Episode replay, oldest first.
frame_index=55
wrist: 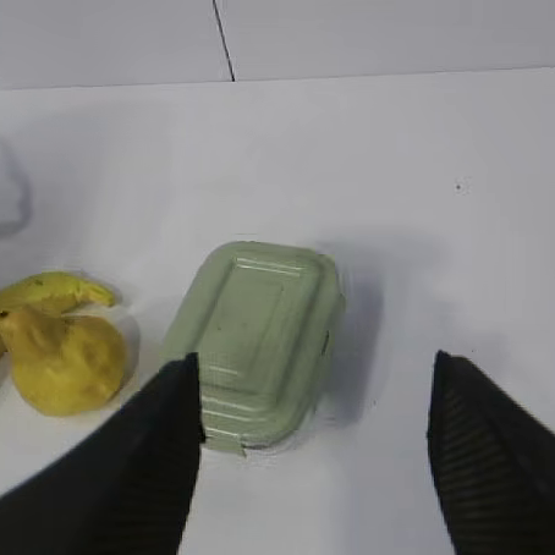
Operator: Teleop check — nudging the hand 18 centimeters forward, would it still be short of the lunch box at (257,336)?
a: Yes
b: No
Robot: a
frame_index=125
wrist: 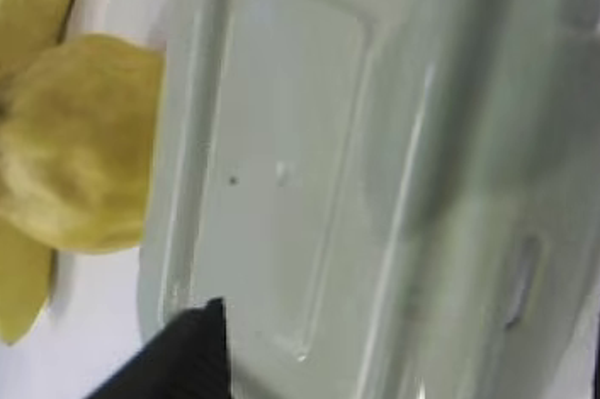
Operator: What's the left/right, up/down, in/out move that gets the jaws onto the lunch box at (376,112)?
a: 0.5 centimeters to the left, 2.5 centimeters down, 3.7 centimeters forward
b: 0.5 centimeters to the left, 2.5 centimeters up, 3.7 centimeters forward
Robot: b
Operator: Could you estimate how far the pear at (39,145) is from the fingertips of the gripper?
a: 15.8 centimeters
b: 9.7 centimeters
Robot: a
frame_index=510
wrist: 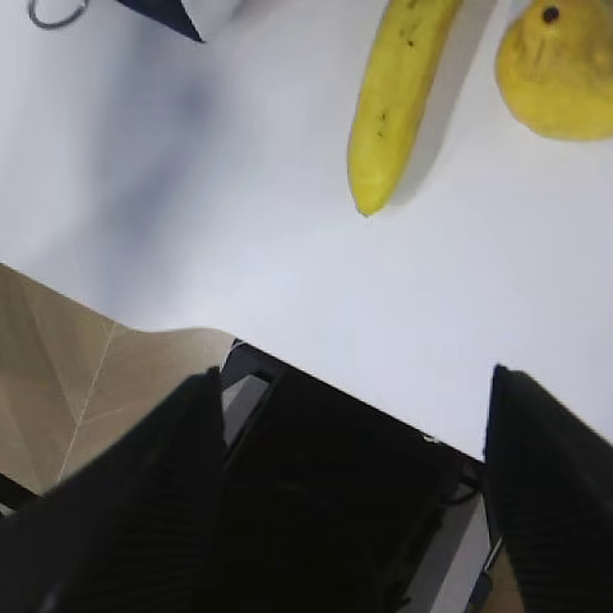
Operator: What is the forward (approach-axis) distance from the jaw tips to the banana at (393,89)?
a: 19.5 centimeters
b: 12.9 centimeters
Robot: a
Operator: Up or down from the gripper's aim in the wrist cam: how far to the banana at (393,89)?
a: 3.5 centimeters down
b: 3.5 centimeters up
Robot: b
